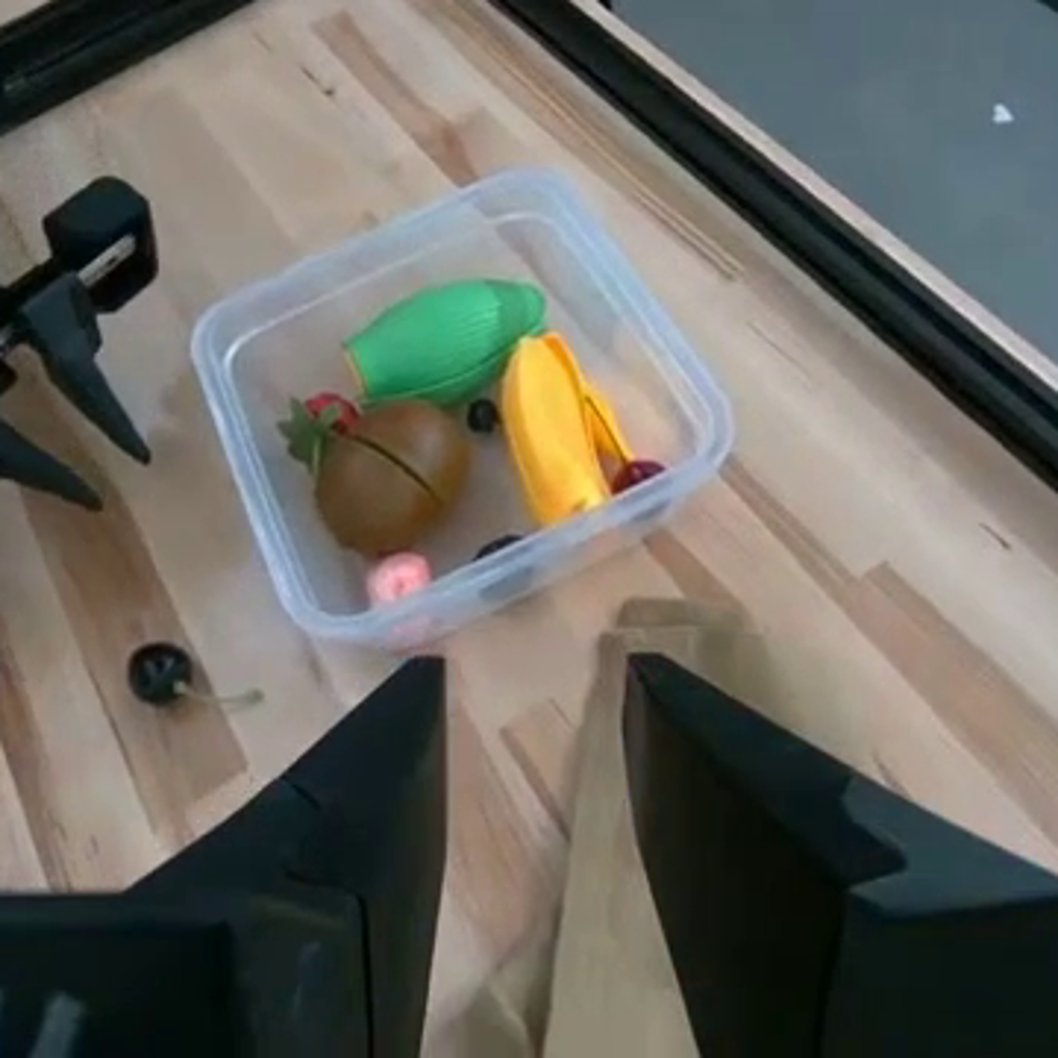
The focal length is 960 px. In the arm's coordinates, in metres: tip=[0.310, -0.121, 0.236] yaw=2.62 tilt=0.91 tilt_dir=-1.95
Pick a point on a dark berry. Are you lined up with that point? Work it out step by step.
Dark berry: pixel (480, 415)
Where the gripper would land if lowered vertically: (626, 955)
Error right in the picture ≈ -0.042 m
Error up in the picture ≈ 0.212 m
Picture right, in the arm's axes = (cos(yaw), sin(yaw)) = (cos(2.62), sin(2.62)) = (-0.867, 0.498)
Picture up, in the arm's axes = (-sin(yaw), cos(yaw)) = (-0.498, -0.867)
Move = error right · picture right + error up · picture up = -0.042 · (-0.867, 0.498) + 0.212 · (-0.498, -0.867) = (-0.069, -0.205) m
Target = tip + move = (0.310, -0.121) + (-0.069, -0.205) = (0.241, -0.326) m
Length of the move = √((-0.069)² + (-0.205)²) = 0.216 m
Lined up (within 0.02 m)? 0.216 ≥ 0.02, so no
